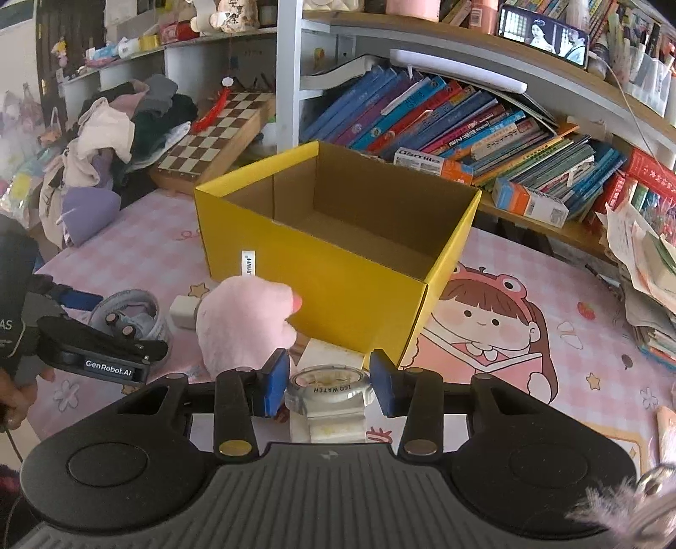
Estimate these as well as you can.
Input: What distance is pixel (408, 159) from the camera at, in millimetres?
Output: Roughly 518 millimetres from the viewpoint.
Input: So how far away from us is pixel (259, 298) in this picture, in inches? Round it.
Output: That's 9 inches.
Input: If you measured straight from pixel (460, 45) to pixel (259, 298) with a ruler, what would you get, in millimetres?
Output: roughly 564 millimetres
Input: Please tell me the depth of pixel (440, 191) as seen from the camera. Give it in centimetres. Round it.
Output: Its depth is about 35 centimetres.
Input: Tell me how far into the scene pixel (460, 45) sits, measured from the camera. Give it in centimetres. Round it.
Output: About 42 centimetres from the camera.
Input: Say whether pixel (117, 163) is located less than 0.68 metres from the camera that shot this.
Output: yes
